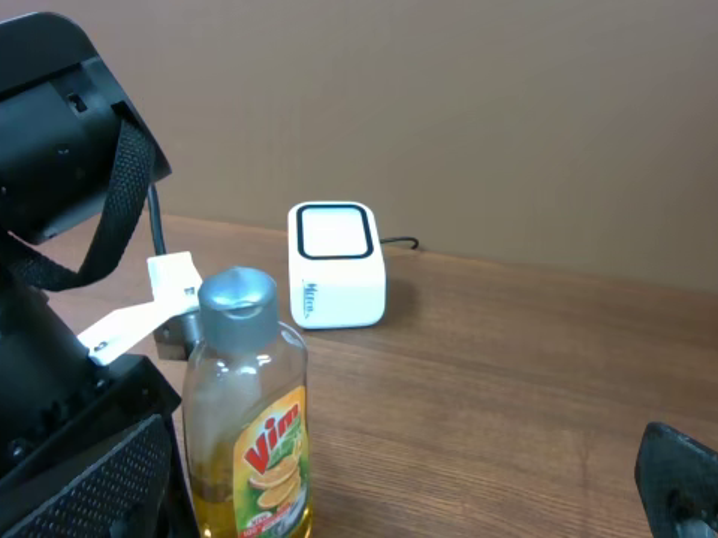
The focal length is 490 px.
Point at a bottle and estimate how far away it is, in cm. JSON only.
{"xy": [244, 390], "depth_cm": 19.8}
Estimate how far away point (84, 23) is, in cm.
62.1
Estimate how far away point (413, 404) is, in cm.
37.7
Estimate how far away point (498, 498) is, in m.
0.303
